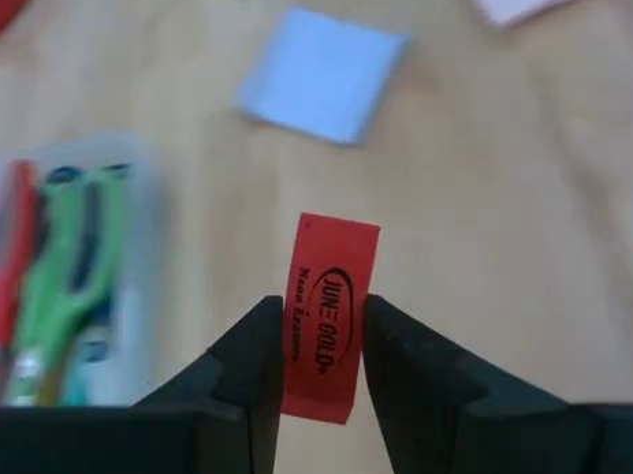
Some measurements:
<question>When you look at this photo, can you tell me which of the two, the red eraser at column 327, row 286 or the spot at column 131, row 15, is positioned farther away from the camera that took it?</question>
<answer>the spot at column 131, row 15</answer>
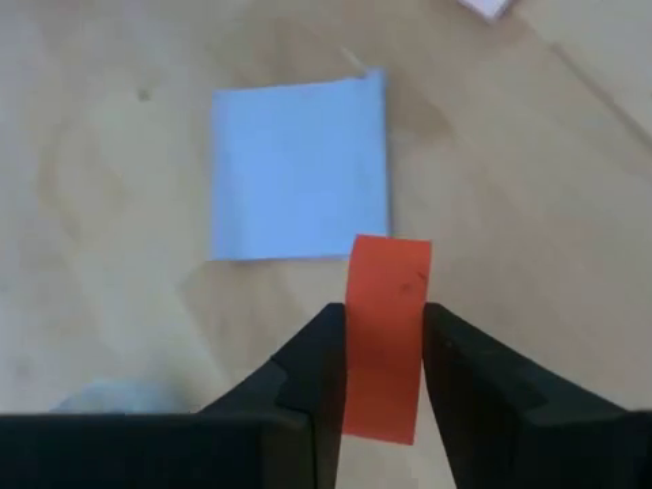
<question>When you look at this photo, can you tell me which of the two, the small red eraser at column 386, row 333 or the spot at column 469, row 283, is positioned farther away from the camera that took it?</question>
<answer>the spot at column 469, row 283</answer>
